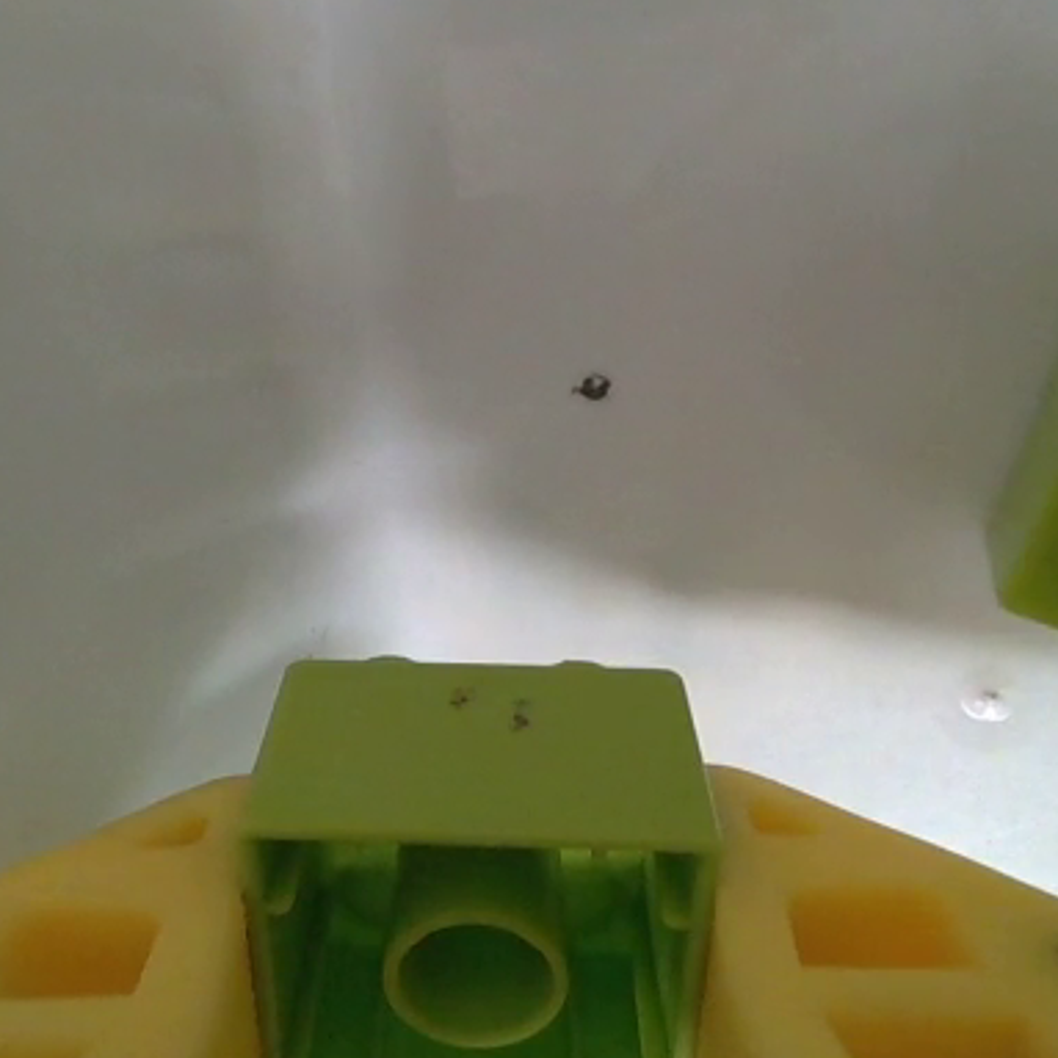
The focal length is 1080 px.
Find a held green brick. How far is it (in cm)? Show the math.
Pixel: (479, 849)
Edge pixels: (244, 871), (714, 871)
Apparent size = 714 - 244 = 470 px
Actual size ≈ 3.1 cm
Depth = focal length · actual size / apparent size = 1080 · 3.1 / 470 = 7.1 cm
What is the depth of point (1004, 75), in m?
0.095
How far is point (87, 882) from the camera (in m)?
0.072
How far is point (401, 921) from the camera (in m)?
0.074
